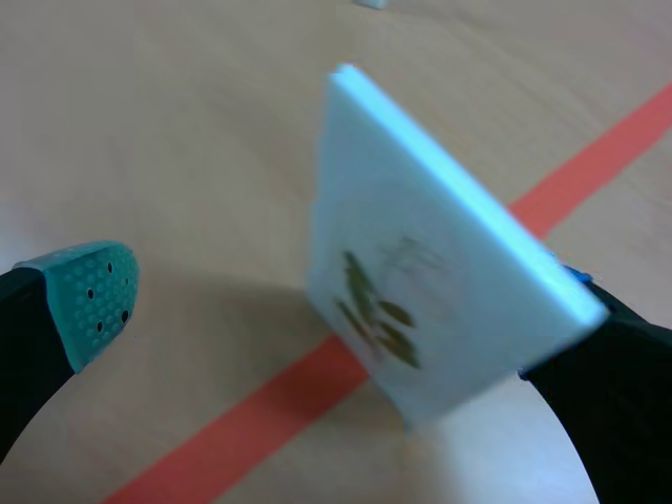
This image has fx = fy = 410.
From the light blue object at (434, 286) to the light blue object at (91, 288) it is 3.0 inches.
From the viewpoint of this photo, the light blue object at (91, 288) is 3.6 inches away.
